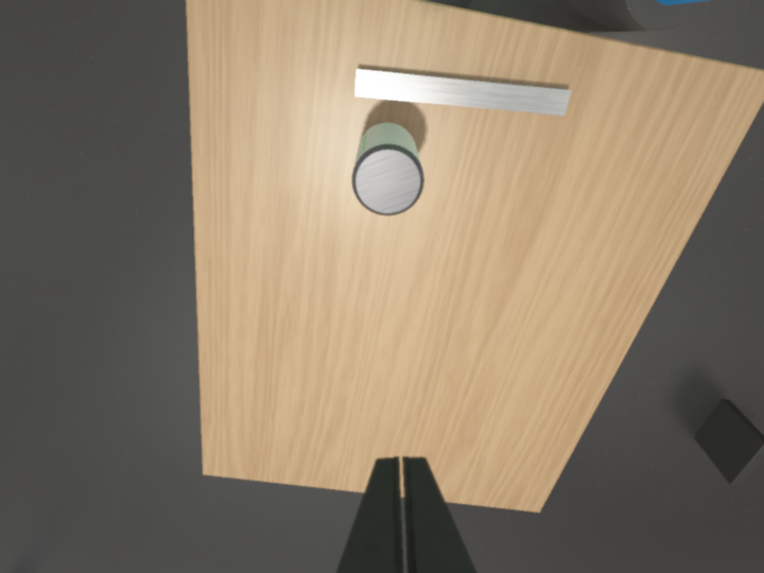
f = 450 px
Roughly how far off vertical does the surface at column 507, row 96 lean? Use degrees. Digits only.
90
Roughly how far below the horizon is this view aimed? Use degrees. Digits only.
61
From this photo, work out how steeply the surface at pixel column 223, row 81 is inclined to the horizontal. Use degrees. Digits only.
0
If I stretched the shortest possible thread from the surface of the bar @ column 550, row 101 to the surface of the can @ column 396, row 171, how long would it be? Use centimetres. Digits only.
2.5
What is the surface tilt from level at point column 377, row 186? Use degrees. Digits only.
0
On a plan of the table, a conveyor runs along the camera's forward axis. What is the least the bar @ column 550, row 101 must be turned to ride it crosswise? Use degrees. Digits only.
5
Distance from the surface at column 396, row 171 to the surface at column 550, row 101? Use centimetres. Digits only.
19.9
